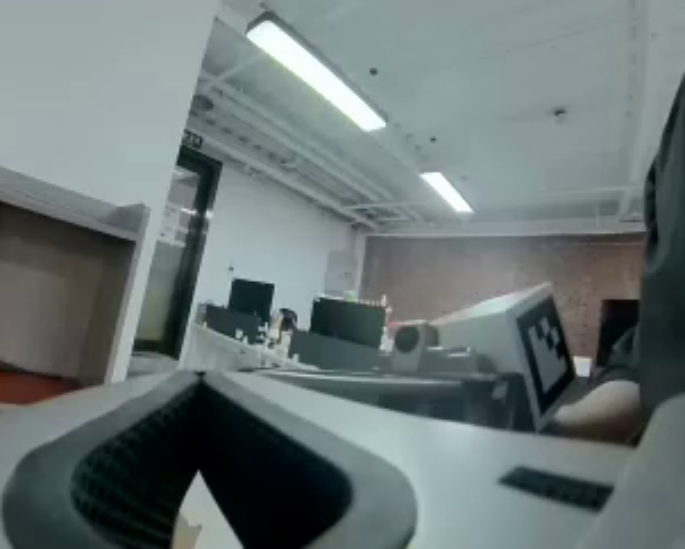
**Tell me the distance between the camera and pixel [255, 352]. Use metres. Digits only.**
3.0

**Pixel [252, 7] or pixel [282, 230]: which one is farther away from the camera?**
pixel [282, 230]

**Is pixel [200, 166] nearer to the camera than pixel [21, 221], or the other way round?**
pixel [21, 221]

**What distance is pixel [196, 327] from the camera at, in metres? Digits only.**
3.6

**If I'm looking through this camera, how far away is pixel [364, 162], in metres? Digits only.**
4.1

**How far is pixel [282, 230] from pixel [200, 166], in metres? Digits only.**
1.5

